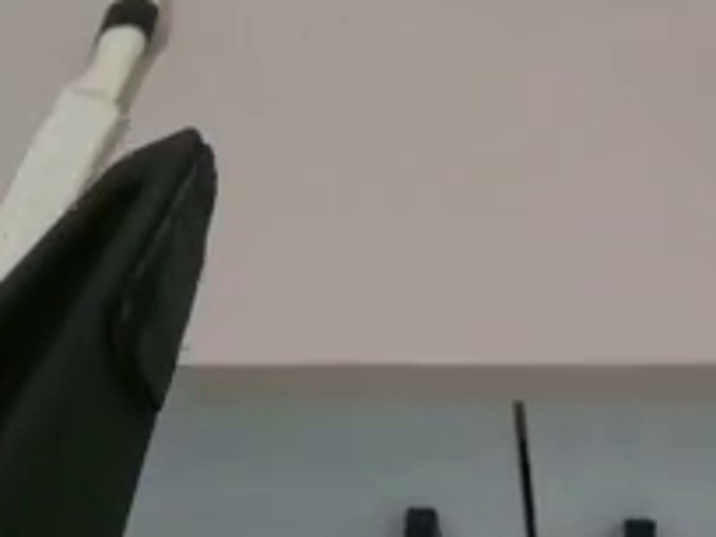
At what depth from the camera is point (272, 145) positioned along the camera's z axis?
41.9 centimetres

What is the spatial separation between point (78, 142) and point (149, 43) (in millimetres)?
64

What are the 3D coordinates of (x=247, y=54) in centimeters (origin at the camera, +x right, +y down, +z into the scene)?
(-4.2, -8.4, 46.2)

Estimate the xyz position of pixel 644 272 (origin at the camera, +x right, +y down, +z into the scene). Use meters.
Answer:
(0.089, 0.002, 0.350)

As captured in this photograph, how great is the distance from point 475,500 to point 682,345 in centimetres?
10.9

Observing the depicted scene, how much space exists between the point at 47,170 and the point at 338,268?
115 millimetres

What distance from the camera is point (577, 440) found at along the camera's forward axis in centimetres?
36.8

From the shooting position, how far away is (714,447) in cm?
36.4

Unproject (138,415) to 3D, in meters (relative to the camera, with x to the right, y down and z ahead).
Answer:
(-0.019, 0.013, 0.111)

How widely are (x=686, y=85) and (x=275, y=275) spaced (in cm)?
16.4

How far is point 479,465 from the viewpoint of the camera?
38.7 centimetres

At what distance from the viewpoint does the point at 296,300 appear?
365 millimetres

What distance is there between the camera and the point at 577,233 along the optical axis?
1.203 ft

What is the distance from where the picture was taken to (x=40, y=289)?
10.3 cm

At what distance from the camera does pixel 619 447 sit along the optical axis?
0.369 m

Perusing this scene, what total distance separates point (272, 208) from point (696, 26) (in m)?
0.180

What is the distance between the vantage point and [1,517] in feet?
0.282
